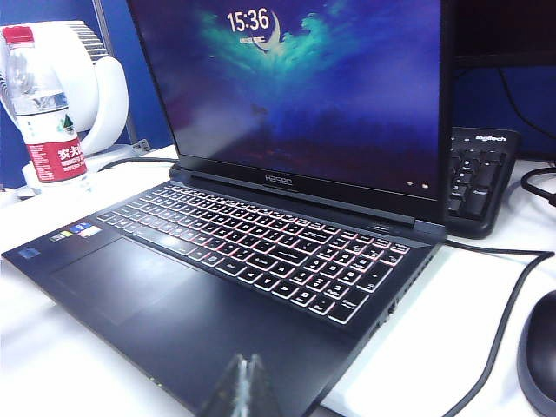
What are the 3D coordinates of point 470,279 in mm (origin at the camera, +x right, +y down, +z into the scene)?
(145, 56, 306)

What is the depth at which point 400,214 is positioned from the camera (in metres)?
0.354

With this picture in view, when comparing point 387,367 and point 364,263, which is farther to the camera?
point 364,263

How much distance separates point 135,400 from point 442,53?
0.996ft

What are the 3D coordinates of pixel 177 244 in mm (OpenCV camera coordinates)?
(-100, 35, 375)

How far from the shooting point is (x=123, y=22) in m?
0.894

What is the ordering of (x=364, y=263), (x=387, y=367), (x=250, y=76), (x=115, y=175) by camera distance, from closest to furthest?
1. (x=387, y=367)
2. (x=364, y=263)
3. (x=250, y=76)
4. (x=115, y=175)

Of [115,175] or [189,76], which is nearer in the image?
[189,76]

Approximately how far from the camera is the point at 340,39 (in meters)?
0.311

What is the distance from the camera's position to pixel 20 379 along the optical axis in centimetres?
27.5

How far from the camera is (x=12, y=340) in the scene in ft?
1.028

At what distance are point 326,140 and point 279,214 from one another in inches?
3.60

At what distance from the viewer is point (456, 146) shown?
43.2cm

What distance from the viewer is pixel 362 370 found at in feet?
0.788

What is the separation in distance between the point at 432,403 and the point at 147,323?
190 mm

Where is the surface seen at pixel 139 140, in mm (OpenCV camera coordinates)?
(-374, -174, 1032)

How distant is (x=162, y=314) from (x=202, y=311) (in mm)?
30

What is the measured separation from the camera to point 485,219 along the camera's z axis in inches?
14.05

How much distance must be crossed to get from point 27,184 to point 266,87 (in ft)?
2.162

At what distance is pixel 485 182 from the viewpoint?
15.08 inches

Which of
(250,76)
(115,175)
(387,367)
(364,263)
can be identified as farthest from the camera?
(115,175)

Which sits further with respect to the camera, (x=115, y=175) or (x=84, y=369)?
(x=115, y=175)

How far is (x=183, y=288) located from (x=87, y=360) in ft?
0.267
